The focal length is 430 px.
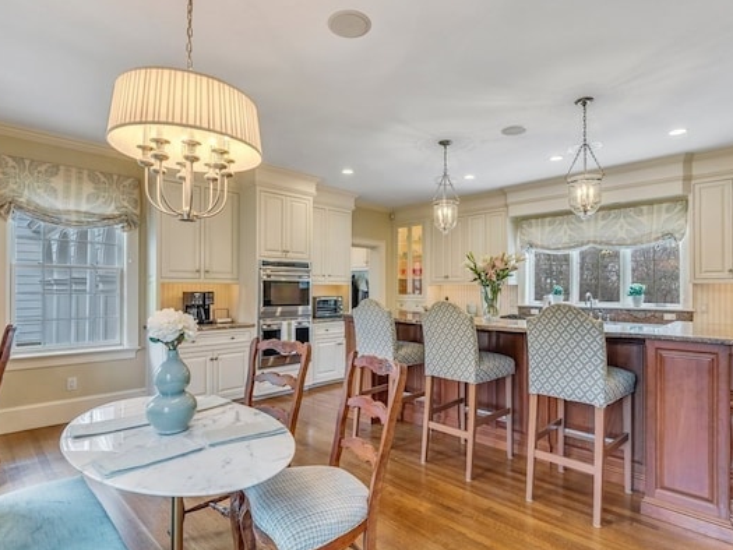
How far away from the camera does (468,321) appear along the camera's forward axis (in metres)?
2.88

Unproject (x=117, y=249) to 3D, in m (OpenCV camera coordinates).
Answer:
(-2.56, -0.26, 4.53)

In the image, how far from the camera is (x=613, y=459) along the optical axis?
2798 mm

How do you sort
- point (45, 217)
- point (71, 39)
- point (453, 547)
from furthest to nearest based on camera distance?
point (45, 217) > point (71, 39) > point (453, 547)

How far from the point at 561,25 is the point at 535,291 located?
414cm

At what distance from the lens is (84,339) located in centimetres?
434

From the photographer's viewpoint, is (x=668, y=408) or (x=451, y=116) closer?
(x=668, y=408)

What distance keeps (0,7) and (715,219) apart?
572cm

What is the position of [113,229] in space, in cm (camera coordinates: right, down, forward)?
(-260, -46, 452)

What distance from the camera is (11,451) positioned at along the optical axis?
134 inches

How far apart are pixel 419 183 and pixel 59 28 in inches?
157

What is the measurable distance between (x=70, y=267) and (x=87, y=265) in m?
0.14

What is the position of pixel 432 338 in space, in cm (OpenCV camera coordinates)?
(49, 47, 311)

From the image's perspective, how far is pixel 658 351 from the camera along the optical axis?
92.9 inches

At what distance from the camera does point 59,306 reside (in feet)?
13.8

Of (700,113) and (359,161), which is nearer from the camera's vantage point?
(700,113)

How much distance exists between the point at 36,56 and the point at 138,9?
97cm

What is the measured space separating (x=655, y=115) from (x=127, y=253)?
5024mm

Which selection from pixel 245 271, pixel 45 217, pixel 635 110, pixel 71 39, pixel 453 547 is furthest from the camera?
pixel 245 271

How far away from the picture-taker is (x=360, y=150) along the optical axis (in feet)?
14.2

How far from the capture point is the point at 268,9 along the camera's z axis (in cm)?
218

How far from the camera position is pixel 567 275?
5.53 metres

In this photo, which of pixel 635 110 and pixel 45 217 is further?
pixel 45 217
